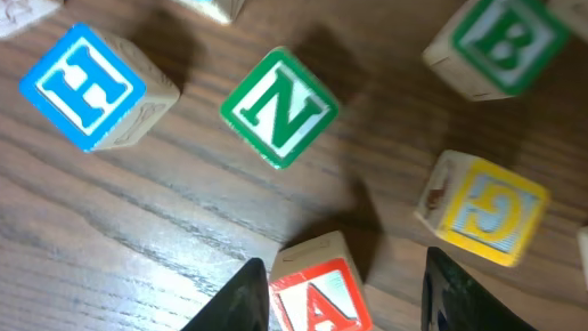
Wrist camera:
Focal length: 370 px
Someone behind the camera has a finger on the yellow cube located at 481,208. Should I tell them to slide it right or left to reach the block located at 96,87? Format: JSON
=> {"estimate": "left"}
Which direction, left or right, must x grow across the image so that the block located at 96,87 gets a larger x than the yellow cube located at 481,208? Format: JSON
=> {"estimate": "left"}
